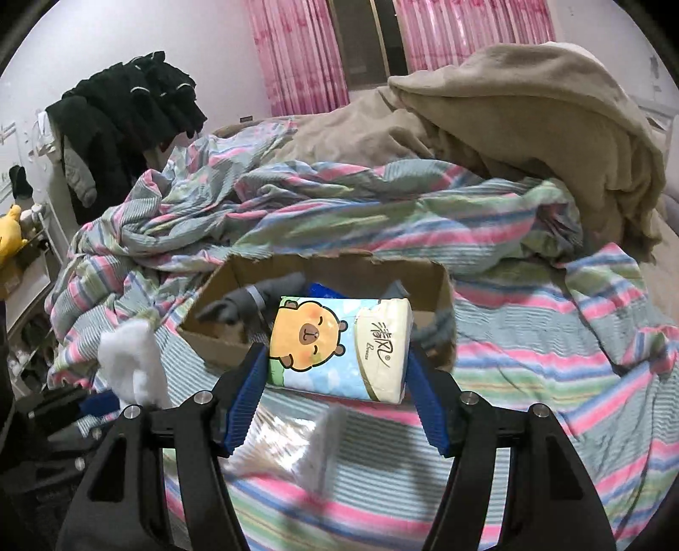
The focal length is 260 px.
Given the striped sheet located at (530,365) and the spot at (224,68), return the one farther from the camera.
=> spot at (224,68)
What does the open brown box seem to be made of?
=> Cardboard
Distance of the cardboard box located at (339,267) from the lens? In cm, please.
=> 27.9
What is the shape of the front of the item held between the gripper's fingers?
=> Rectangular
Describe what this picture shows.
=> A two-fingered gripper holds a tissue pack with a cartoon animal face on it above a bed with rumpled striped bedding, with an open cardboard box behind it and pink curtains in the background.
